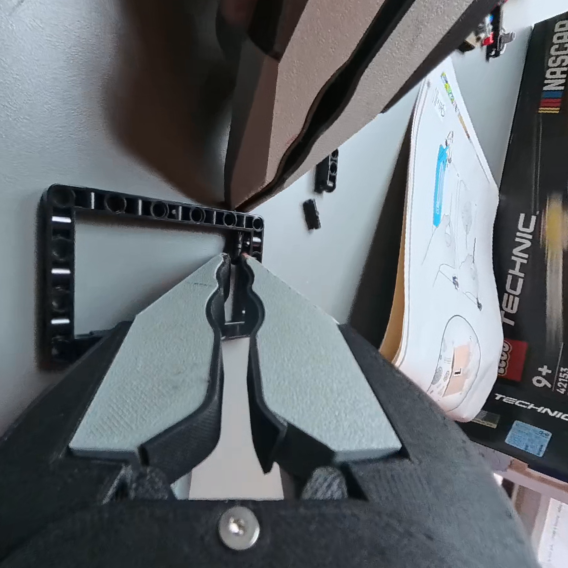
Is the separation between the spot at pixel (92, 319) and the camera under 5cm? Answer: No.
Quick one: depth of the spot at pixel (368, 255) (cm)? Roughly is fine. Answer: It's roughly 24cm from the lens.
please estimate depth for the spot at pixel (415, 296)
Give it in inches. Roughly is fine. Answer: The spot at pixel (415, 296) sits about 9in away.
